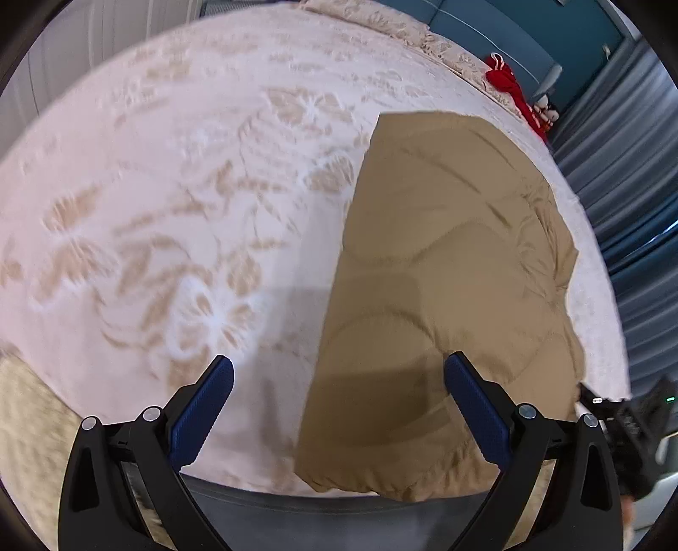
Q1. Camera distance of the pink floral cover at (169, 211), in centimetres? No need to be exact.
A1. 17 centimetres

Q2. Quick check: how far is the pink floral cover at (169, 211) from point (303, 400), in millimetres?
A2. 178 millimetres

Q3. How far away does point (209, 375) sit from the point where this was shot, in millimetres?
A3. 89 millimetres

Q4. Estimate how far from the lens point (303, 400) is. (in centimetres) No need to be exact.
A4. 16 centimetres

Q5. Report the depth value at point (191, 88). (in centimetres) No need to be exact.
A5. 24 centimetres

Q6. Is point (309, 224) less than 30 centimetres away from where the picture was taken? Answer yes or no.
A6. yes

